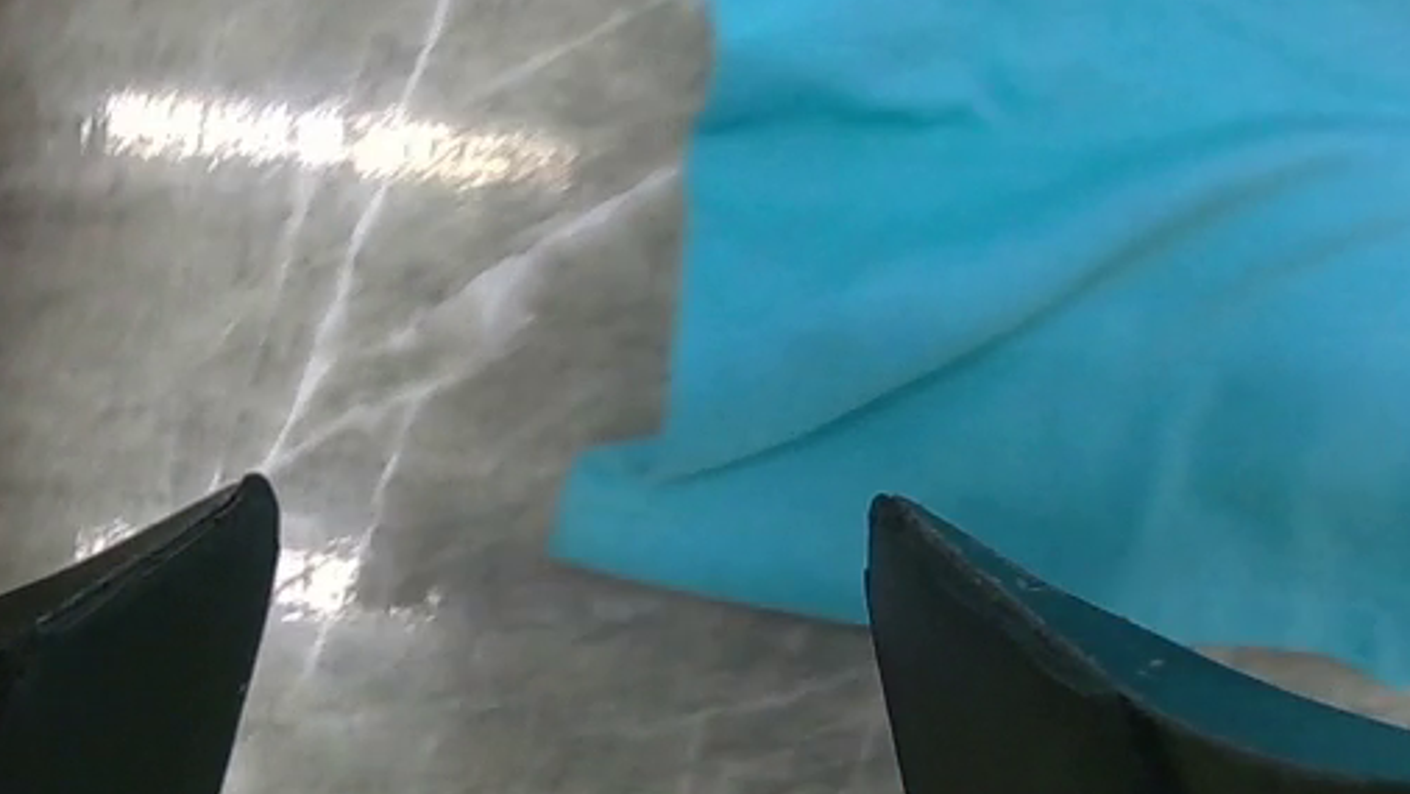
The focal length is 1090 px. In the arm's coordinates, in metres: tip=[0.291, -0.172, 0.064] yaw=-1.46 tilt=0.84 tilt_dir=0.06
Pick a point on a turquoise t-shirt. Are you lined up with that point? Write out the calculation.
Turquoise t-shirt: at (1063, 213)
Spot straight below the gripper: (567, 468)
Offset right in the image ≈ 0.090 m
Offset up in the image ≈ 0.047 m
Image right, in the arm's axes = (cos(yaw), sin(yaw)) = (cos(-1.46), sin(-1.46)) = (0.111, -0.994)
Image up, in the arm's axes = (-sin(yaw), cos(yaw)) = (0.994, 0.111)
Move = offset right × image right + offset up × image up = 0.090 × (0.111, -0.994) + 0.047 × (0.994, 0.111) = (0.057, -0.084) m
Target = tip + move = (0.291, -0.172) + (0.057, -0.084) = (0.348, -0.256) m
Length of the move = √(0.057² + (-0.084)²) = 0.102 m
Lined up (within 0.02 m)? 0.102 ≥ 0.02, so no
